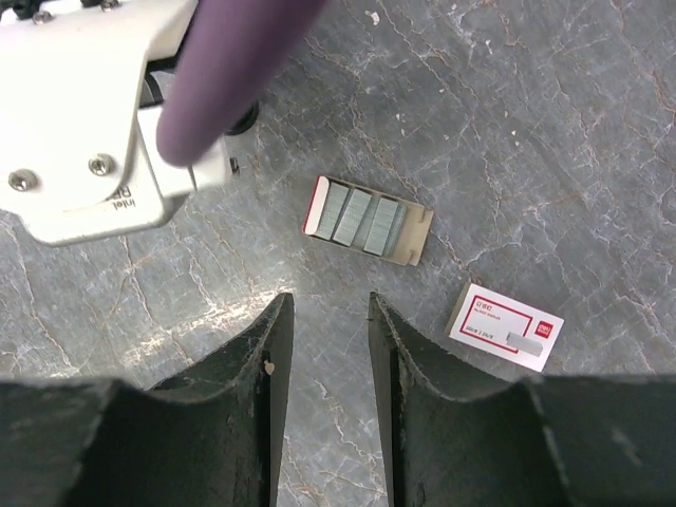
The estimate for the length of the white-and-red box sleeve is 3 inches.
In the real scene, the white-and-red box sleeve at (506, 326) and the staples at (361, 219) are separated by 5 inches, point to point.
The distance from the camera to the staples is 10 inches.
The distance from the camera to the white-and-red box sleeve comes out to 11 inches.
